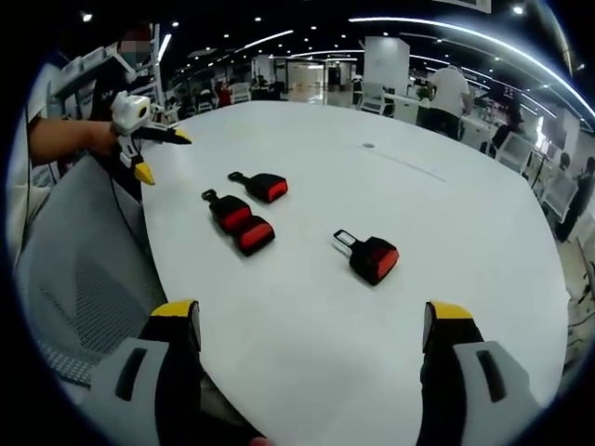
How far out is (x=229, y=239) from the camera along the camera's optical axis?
29.5cm

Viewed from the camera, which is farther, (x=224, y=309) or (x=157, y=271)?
(x=157, y=271)

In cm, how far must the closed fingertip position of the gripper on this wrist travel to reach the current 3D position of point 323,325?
8.3

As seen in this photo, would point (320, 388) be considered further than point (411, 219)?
No

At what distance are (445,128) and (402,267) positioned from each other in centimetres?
252.3

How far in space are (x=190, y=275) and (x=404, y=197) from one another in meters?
0.423

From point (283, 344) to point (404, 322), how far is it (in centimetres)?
13.7

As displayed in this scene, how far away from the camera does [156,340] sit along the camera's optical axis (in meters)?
0.059

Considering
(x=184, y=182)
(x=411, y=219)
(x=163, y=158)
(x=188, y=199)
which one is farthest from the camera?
(x=163, y=158)

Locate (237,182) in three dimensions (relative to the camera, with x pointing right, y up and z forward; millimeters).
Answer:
(-153, 94, 433)

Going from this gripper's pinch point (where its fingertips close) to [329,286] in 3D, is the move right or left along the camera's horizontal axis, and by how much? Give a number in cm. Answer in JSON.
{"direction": "right", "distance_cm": 2.7}

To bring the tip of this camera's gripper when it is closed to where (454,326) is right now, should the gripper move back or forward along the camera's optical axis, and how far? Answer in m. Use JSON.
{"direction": "back", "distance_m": 0.058}

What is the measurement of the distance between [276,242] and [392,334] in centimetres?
19.9

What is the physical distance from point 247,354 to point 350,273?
0.517 feet

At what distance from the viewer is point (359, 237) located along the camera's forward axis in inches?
11.57

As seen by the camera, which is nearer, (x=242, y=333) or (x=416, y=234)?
(x=242, y=333)

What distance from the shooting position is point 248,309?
20.5 cm

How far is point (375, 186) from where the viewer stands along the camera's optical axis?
16.47 inches

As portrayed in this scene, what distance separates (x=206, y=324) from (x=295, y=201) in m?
0.262

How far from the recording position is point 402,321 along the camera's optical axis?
0.609ft

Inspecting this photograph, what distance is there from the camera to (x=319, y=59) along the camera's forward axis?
16.005 feet

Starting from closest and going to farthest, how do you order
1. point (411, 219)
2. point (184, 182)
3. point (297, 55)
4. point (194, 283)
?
1. point (194, 283)
2. point (411, 219)
3. point (184, 182)
4. point (297, 55)

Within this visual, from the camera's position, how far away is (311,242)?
0.287 metres

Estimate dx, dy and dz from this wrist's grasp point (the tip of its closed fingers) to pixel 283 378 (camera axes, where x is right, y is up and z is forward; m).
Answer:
(-0.024, -0.086, 0.020)

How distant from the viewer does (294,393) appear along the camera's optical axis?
13.3cm

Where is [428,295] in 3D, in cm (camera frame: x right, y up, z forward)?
(16.0, -9.4, 20.7)

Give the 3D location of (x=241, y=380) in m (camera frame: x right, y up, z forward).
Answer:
(-0.061, -0.153, 0.140)
